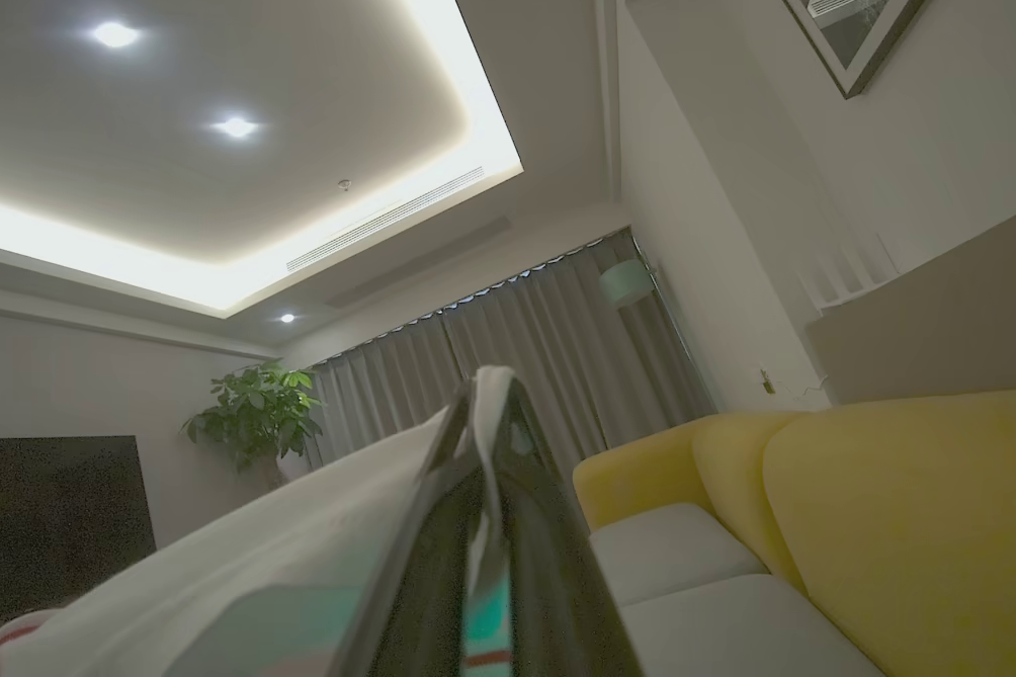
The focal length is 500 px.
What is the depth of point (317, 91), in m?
2.171
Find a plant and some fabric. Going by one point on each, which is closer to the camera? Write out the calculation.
Plant: pixel (257, 420), depth: about 310.6 cm
Fabric: pixel (689, 548), depth: about 160.1 cm
Comparison: 160.1 < 310.6
Closer to the camera: fabric
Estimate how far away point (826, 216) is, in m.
1.473
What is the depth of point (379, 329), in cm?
387.8
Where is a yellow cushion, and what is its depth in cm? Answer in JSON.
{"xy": [950, 498], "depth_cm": 49.9}
